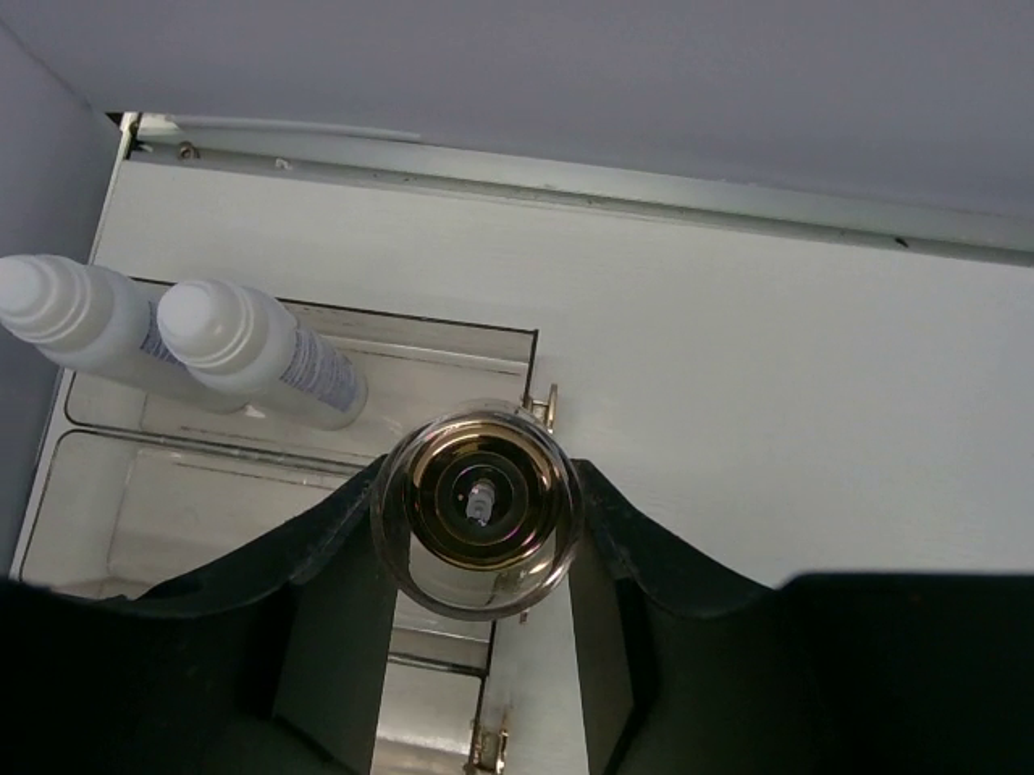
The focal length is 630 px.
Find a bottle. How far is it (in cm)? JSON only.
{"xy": [243, 346], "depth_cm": 22.3}
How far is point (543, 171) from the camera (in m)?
0.398
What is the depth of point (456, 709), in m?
0.329
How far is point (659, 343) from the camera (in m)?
0.364
